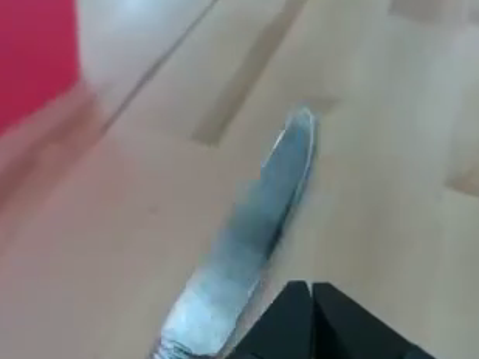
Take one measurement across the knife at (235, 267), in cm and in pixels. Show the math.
Actual size ~ 1.9 cm
Opposite edges: (209, 251), (259, 282)
Size in the image = sqrt((259 - 209)**2 + (282 - 251)**2) = 59 px
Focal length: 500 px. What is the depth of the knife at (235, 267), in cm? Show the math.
Depth = focal length * actual size / size in the image = 500 * 1.9 / 59 = 16.1 cm
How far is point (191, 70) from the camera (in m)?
0.228
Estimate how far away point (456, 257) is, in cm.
16.9
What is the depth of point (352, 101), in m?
0.221
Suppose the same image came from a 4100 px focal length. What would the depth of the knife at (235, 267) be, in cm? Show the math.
Depth = focal length * actual size / size in the image = 4100 * 1.9 / 59 = 132.0 cm
